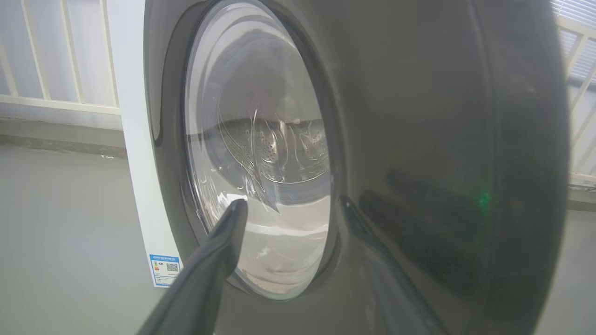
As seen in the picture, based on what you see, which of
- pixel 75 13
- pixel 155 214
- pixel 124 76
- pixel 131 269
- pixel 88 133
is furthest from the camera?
pixel 88 133

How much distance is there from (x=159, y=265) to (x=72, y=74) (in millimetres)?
1267

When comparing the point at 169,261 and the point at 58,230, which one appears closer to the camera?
the point at 169,261

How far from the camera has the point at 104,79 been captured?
3.741 feet

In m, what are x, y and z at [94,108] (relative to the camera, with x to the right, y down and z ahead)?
(-1.130, -0.396, 1.203)

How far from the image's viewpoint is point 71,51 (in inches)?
41.34

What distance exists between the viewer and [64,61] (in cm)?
107.0

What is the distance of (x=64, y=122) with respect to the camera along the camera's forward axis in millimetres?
1284

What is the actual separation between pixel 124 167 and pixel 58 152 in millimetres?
429

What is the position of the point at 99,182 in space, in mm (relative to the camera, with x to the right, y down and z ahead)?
(-906, 8, 996)

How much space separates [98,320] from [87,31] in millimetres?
1306

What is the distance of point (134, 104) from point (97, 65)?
1.154 metres

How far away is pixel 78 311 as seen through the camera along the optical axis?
49.6 cm

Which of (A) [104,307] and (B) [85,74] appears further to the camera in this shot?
(B) [85,74]

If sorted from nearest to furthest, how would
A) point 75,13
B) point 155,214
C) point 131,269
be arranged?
point 155,214 < point 131,269 < point 75,13

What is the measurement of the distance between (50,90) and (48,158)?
1.215 feet

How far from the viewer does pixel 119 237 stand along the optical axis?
2.372 feet

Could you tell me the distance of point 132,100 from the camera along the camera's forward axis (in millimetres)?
367

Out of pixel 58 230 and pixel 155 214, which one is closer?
pixel 155 214

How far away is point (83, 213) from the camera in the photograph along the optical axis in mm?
796

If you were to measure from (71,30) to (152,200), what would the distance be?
1.256 meters

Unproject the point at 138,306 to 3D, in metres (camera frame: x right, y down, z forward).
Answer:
(-0.389, 0.304, 0.532)

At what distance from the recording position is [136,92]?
1.186 feet
